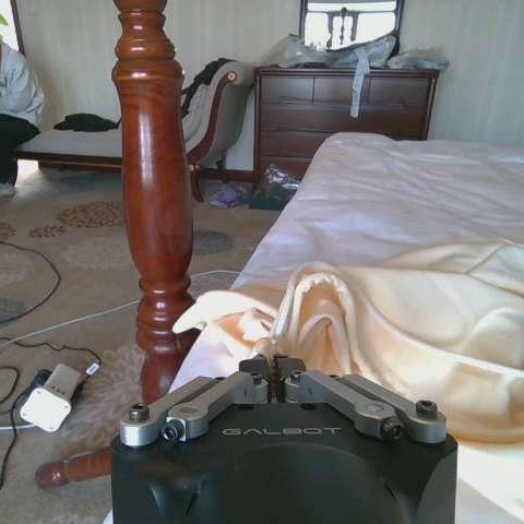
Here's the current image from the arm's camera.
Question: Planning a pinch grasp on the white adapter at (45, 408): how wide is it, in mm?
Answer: 95 millimetres

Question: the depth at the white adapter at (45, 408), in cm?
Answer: 105.0 centimetres

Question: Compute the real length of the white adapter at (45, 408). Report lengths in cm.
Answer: 16.9 centimetres

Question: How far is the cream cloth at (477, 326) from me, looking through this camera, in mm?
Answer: 269 millimetres

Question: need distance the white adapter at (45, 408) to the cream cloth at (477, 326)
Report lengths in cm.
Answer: 105.5 centimetres

